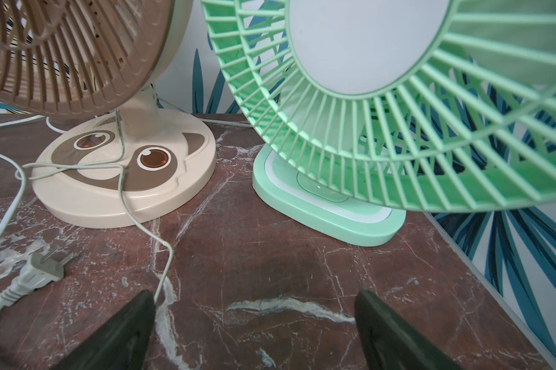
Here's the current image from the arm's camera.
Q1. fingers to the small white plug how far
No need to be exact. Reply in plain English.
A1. Measured from the fingertips, the small white plug is 0.19 meters away.

